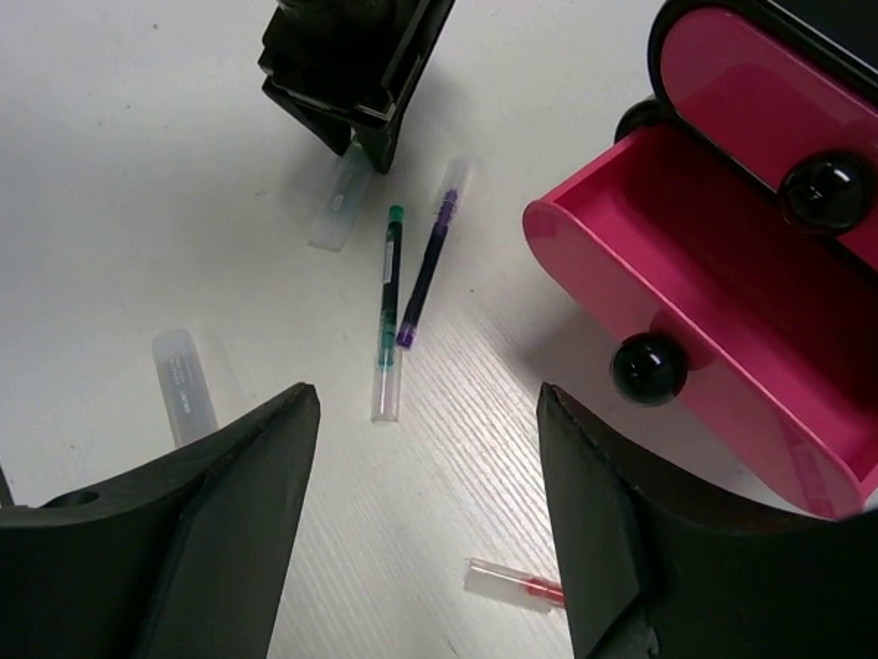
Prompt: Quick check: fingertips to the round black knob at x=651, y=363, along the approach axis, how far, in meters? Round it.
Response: Close to 0.05 m.

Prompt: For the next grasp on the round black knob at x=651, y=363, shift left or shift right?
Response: Right, I think.

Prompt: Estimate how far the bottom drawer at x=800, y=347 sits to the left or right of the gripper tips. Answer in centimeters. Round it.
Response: 17 cm to the right, approximately.

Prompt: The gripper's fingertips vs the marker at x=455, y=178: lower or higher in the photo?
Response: In the photo, the gripper's fingertips appear lower than the marker at x=455, y=178.

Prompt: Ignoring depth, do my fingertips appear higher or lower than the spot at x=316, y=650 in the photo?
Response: The fingertips are higher in the photo.

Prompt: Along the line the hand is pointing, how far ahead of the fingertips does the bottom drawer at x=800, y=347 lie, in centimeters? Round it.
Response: 8 cm or so.

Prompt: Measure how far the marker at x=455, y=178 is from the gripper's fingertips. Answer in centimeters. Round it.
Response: It measures 27 cm.

